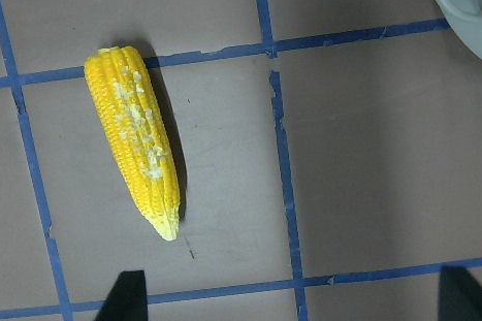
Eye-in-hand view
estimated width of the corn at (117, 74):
47 mm
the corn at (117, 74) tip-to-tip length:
182 mm
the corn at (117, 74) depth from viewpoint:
396 mm
